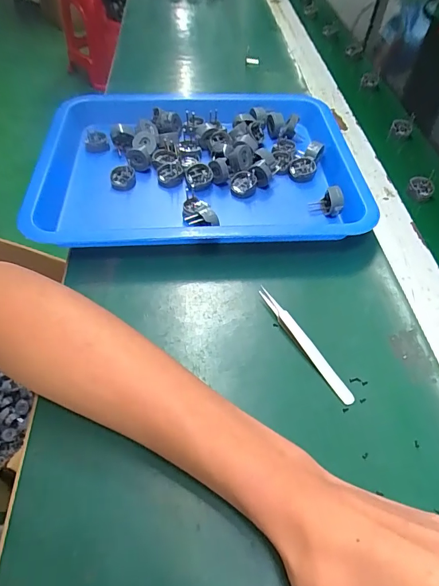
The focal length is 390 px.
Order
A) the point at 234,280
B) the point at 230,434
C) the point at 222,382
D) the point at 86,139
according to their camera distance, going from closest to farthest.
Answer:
the point at 230,434 < the point at 222,382 < the point at 234,280 < the point at 86,139

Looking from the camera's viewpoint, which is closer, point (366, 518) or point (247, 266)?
point (366, 518)

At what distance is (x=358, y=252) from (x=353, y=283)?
41 mm

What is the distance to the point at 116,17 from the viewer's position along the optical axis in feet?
5.99

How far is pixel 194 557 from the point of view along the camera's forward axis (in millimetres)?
222

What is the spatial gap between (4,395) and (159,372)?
27.94 inches

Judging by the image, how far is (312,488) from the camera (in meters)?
0.21

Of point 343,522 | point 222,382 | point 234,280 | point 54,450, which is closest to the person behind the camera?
point 343,522

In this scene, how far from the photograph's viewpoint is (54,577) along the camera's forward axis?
21.5cm

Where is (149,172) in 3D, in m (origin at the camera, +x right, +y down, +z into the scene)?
(-0.078, -0.136, 0.442)

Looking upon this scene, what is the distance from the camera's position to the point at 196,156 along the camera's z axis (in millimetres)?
455

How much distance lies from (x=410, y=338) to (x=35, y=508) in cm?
28.7

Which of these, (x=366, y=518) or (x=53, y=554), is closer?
(x=366, y=518)

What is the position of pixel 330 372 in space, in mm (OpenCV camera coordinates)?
(82, 58, 289)

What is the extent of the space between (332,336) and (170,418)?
15.7cm

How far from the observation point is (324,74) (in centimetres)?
63.9

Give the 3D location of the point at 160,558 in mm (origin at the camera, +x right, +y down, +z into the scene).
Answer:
(-33, 149, 220)

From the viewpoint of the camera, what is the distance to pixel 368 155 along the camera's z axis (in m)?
0.48

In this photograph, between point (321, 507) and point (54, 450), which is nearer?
point (321, 507)

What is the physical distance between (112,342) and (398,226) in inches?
12.35

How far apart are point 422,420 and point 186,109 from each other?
1.436ft

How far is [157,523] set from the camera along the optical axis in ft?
0.76

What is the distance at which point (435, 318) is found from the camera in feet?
1.08
